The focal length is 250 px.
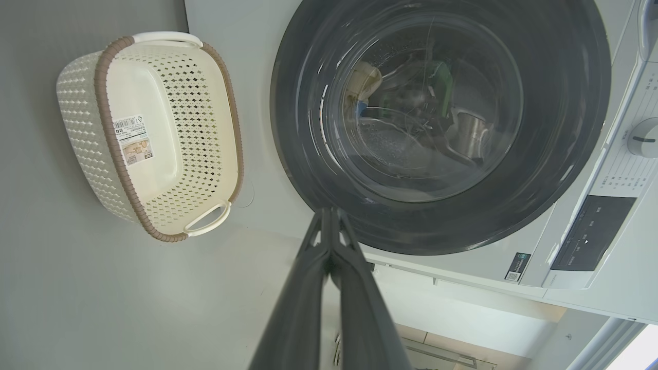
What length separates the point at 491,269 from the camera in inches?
18.06

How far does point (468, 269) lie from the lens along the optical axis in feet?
1.536

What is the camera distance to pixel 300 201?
505 mm
